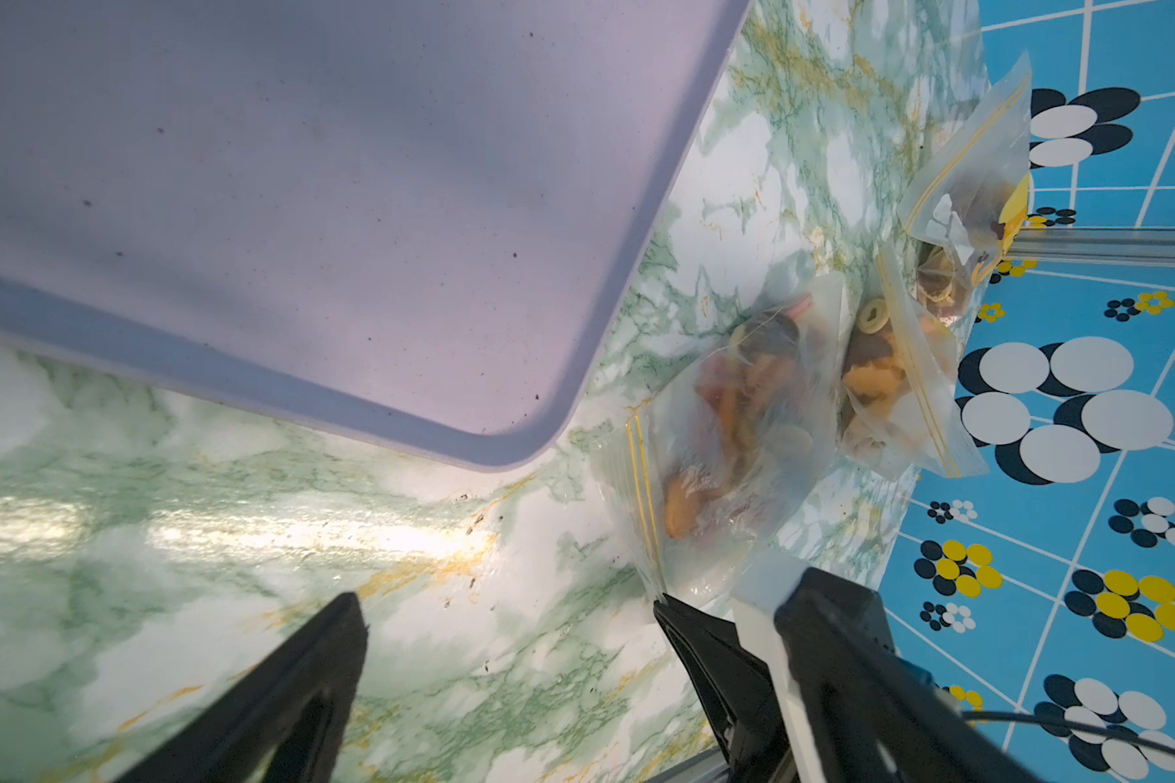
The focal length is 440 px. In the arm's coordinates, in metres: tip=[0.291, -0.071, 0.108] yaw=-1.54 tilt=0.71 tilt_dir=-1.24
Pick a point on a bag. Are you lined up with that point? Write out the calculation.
Bag: pixel (737, 434)
Spot straight below the gripper: (415, 461)
Error right in the image ≈ 0.209 m
Error up in the image ≈ -0.046 m, after correcting for the viewing angle (in raw pixels, the point is above the landing spot)
Image right, in the arm's axes = (cos(yaw), sin(yaw)) = (cos(-1.54), sin(-1.54)) = (0.031, -1.000)
Image up, in the arm's axes = (-sin(yaw), cos(yaw)) = (1.000, 0.031)
Move = error right × image right + error up × image up = 0.209 × (0.031, -1.000) + (-0.046) × (1.000, 0.031) = (-0.040, -0.210) m
Target = tip + move = (0.291, -0.071) + (-0.040, -0.210) = (0.251, -0.281) m
Distance to move = √((-0.040)² + (-0.210)²) = 0.214 m
Lined up (within 0.02 m)? 0.214 ≥ 0.02, so no
